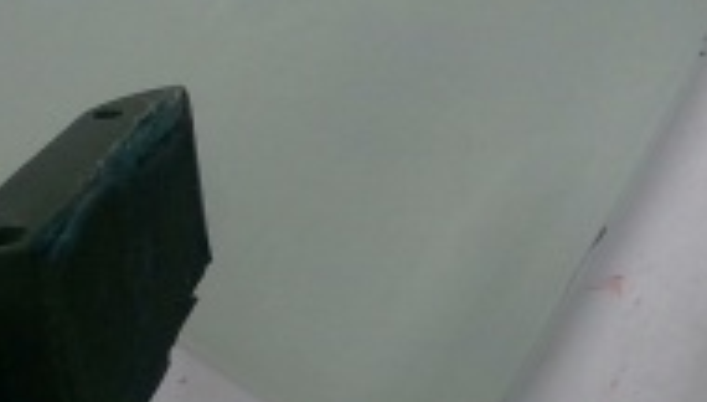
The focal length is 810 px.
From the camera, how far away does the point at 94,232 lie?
0.083 m

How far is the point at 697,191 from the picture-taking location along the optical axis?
0.739 feet

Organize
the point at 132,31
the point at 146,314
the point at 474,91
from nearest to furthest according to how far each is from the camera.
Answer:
the point at 146,314 → the point at 132,31 → the point at 474,91

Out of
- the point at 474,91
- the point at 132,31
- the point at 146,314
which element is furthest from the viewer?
the point at 474,91

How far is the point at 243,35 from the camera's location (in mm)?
185

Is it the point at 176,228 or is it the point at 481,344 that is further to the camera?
the point at 481,344

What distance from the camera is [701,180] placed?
8.93 inches

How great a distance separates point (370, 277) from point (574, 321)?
6.4 cm

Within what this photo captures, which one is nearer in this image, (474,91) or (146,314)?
(146,314)

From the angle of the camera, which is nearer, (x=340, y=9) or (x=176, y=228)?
(x=176, y=228)

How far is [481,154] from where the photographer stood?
21.4cm

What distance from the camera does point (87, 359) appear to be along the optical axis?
8.1 cm

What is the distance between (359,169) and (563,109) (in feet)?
0.222

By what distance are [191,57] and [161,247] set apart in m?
0.092

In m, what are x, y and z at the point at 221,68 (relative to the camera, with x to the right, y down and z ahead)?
(-0.029, -0.029, 0.183)

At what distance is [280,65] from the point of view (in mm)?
189

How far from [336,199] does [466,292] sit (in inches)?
1.77

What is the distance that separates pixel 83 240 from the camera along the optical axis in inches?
3.17

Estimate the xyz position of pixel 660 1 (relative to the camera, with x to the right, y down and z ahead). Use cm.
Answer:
(9.6, -6.3, 24.3)

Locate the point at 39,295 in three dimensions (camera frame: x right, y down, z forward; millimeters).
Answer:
(-28, 8, 75)

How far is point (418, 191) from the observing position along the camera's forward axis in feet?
0.673

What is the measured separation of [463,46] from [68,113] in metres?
0.098

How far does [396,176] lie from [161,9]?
6.7 cm
